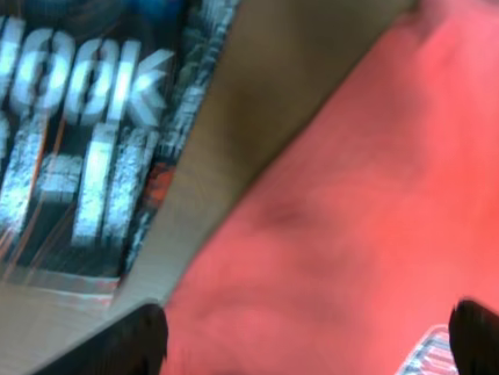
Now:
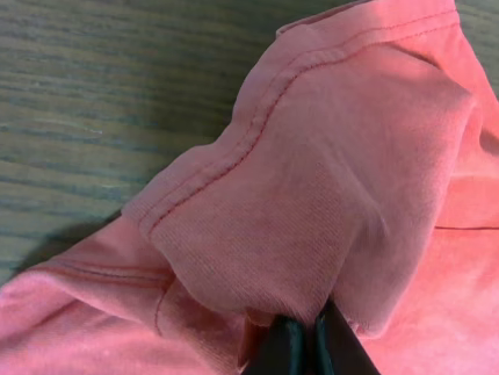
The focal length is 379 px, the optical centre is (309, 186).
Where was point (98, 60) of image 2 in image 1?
[330, 73]
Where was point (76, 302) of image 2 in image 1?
[287, 204]
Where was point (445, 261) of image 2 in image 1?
out of view
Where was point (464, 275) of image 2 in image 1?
out of view
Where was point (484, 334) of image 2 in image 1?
out of view
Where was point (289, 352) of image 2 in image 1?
on the gripper
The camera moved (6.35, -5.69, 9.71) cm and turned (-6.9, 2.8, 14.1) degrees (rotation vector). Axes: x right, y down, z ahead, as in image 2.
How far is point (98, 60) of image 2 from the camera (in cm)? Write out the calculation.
Match in image 1: (330, 73)
Lens distortion: small
Without the rotation = (330, 73) rotated by (6.9, -2.8, -14.1) degrees = (277, 22)
Disparity in x = 277 - 98 = 179 px
Pixels from centre = 277 - 309 = -32 px
Depth = (focal length * move right - pixels from centre * move ahead) / disparity = (379 * 6.35 - (-32) * 9.71) / 179 = (2406.65 - (-310.72)) / 179 = 2717.37 / 179 = 15.2 cm
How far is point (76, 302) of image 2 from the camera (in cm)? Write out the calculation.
Match in image 1: (287, 204)
Lens distortion: small
Without the rotation = (287, 204) rotated by (6.9, -2.8, -14.1) degrees = (268, 166)
Disparity in x = 268 - 76 = 192 px
Pixels from centre = 268 - 309 = -41 px
Depth = (focal length * move right - pixels from centre * move ahead) / disparity = (379 * 6.35 - (-41) * 9.71) / 192 = (2406.65 - (-398.11)) / 192 = 2804.76 / 192 = 14.6 cm
